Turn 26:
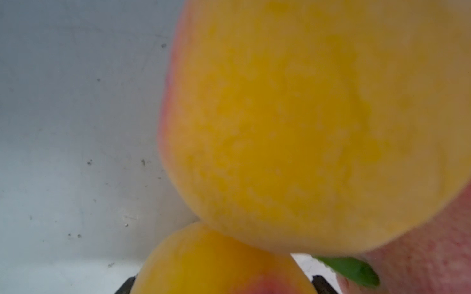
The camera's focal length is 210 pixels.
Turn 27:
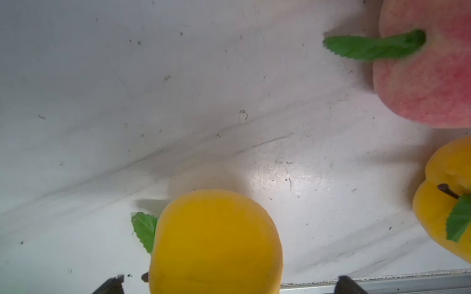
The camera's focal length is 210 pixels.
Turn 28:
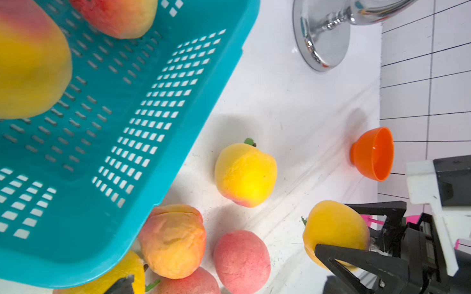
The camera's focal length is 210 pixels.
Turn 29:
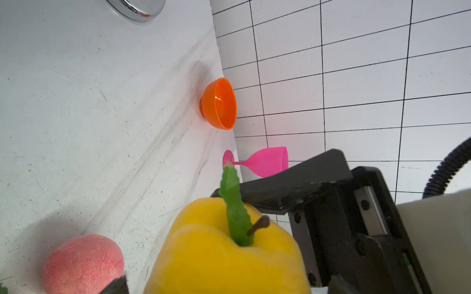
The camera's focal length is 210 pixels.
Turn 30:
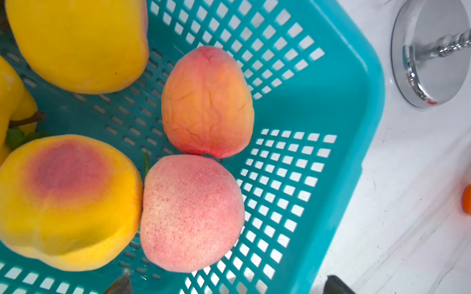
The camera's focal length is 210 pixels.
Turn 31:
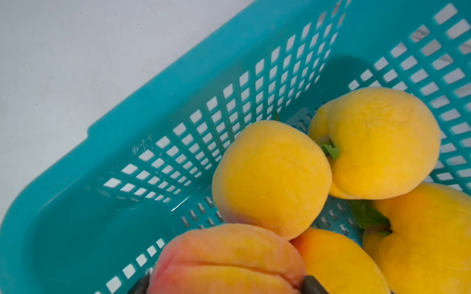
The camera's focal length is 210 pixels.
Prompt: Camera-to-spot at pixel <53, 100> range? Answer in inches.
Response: 7.6in.

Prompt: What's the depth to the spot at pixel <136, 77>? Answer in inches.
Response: 8.0in.

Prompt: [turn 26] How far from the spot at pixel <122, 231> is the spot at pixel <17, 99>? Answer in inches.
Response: 2.7in.

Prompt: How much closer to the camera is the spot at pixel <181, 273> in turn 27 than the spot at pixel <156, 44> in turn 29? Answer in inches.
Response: 12.0in.

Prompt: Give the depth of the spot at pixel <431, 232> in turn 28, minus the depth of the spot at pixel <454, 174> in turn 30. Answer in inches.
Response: -6.1in.

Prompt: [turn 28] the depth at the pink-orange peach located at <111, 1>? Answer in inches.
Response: 6.4in.

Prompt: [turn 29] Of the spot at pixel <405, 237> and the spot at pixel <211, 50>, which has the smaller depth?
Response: The spot at pixel <405, 237>.

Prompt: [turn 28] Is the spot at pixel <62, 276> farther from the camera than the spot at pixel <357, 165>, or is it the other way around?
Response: The spot at pixel <357, 165>.

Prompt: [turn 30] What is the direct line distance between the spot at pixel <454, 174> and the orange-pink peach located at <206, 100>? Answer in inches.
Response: 18.6in.

